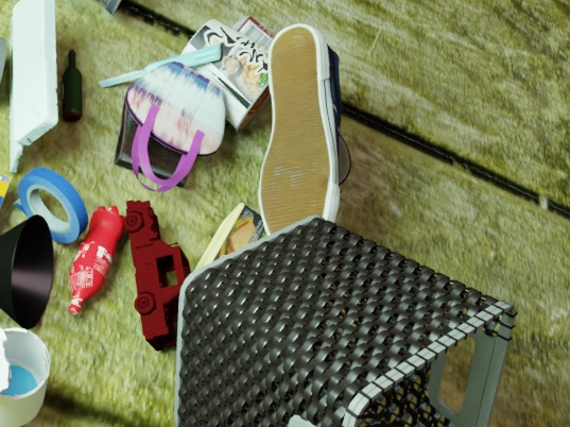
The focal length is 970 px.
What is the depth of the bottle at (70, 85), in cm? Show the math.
Endpoints: (72, 49), (72, 122)
True span ≈ 9.4 cm
Span in the image = 122 − 49 = 73 px
Depth = focal length × true span ÷ span in the image = 970 × 9.4 ÷ 73 = 124.9 cm
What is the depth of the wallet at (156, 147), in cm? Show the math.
Endpoints: (125, 93), (184, 186)
True span ≈ 14.3 cm
Span in the image = √((184 − 125)² + (186 − 93)²) = 110 px
Depth = focal length × true span ÷ span in the image = 970 × 14.3 ÷ 110 = 126.1 cm
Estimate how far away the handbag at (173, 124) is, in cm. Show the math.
Endpoints: (168, 62), (168, 190)
True span ≈ 16.1 cm
Span in the image = 190 − 62 = 128 px
Depth = focal length × true span ÷ span in the image = 970 × 16.1 ÷ 128 = 122.0 cm
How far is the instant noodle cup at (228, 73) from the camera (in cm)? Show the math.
Endpoints: (204, 23), (260, 109)
True span ≈ 13.9 cm
Span in the image = √((260 − 204)² + (109 − 23)²) = 103 px
Depth = focal length × true span ÷ span in the image = 970 × 13.9 ÷ 103 = 130.9 cm
